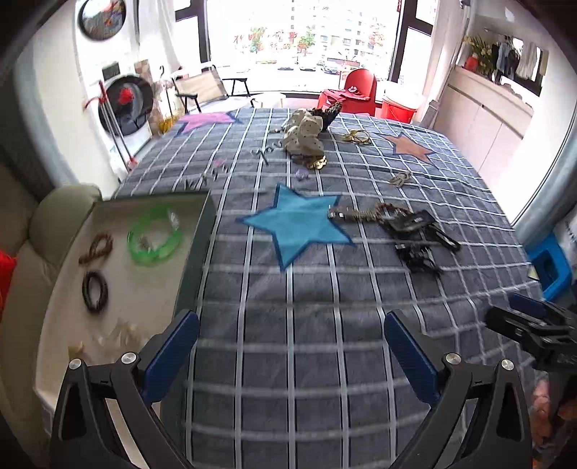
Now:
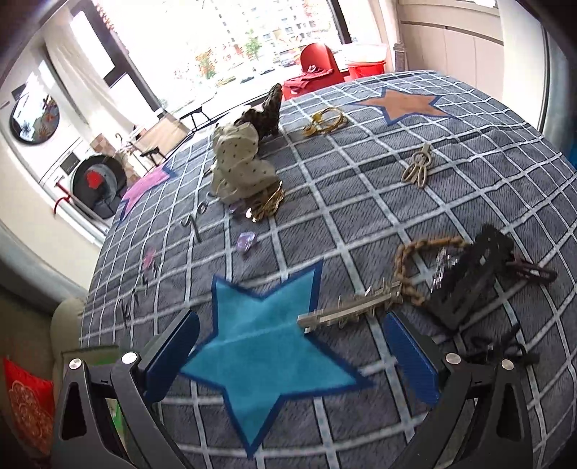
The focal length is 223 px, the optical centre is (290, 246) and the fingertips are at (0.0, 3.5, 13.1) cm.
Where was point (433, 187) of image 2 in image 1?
[403, 189]
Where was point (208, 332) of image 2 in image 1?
[269, 205]
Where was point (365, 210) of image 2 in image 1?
[366, 184]
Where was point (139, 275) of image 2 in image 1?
[207, 168]
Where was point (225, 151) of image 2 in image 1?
[305, 125]
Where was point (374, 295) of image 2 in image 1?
[364, 213]
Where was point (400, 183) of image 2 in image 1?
[387, 181]
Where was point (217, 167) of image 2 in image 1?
[294, 131]
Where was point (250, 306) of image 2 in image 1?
[299, 200]
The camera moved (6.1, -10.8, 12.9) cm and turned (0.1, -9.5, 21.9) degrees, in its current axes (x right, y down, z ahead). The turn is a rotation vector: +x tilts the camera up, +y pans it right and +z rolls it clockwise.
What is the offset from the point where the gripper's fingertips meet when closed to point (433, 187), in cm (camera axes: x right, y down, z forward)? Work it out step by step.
In image 1: (403, 189)
Lens distortion: too large to triangulate
Depth by eye ≈ 15.0 cm
Right of the camera ≈ 11.6 cm
Down from the camera ≈ -4.8 cm
Offset = (right, down, depth) − fingertips = (11.6, -4.8, 15.0) − (0.0, 3.5, 13.1) = (11.6, -8.3, 1.9) cm
Between the fingers? no
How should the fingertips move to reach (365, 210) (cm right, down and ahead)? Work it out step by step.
In image 1: (366, 184)
Lens distortion: too large to triangulate
Depth by eye ≈ 16.0 cm
Right of the camera ≈ 5.6 cm
Down from the camera ≈ -2.8 cm
Offset = (right, down, depth) − fingertips = (5.6, -2.8, 16.0) − (0.0, 3.5, 13.1) = (5.6, -6.3, 2.9) cm
Between the fingers? no
